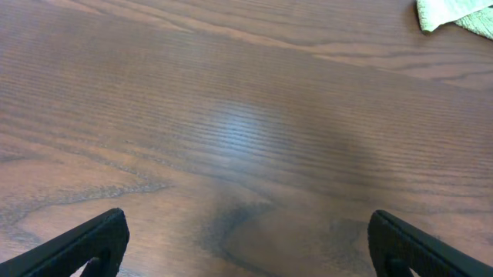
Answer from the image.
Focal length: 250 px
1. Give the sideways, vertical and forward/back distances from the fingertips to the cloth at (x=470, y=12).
306 mm to the right; 86 mm up; 310 mm forward.
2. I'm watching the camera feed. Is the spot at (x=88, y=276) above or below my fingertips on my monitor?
Below.
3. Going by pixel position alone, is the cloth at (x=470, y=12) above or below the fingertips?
Above.
